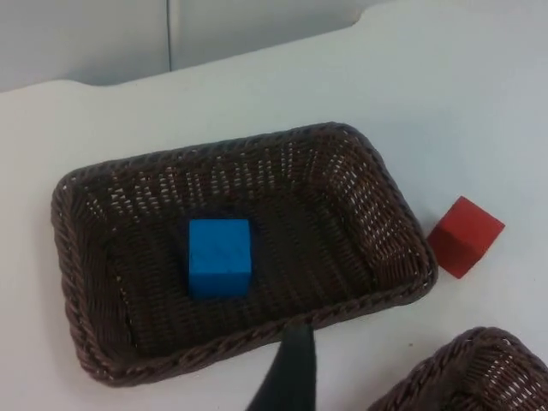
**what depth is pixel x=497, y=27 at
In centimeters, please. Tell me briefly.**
Approximately 75.8cm.

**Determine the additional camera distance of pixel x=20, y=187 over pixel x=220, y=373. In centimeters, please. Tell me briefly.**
Roughly 6.9cm farther from the camera.

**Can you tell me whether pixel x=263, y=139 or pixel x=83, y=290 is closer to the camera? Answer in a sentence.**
I'd say pixel x=83, y=290.

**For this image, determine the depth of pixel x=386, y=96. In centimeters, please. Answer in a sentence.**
I'd say 64.9cm.

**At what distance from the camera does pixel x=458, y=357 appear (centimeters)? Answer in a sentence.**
It's roughly 40.4cm from the lens.

